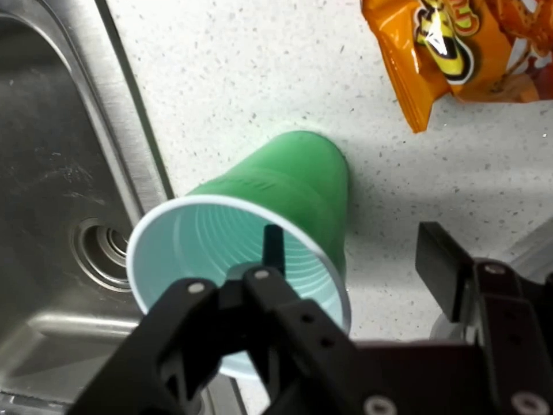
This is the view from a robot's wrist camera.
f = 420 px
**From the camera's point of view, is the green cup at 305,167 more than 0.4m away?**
no

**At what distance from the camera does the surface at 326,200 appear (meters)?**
~0.179m

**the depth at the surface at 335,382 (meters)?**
~0.075m

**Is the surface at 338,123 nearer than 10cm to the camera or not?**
no

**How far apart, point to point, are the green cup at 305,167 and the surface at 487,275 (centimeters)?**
~9.1cm

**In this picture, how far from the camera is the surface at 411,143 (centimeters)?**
~23.1cm

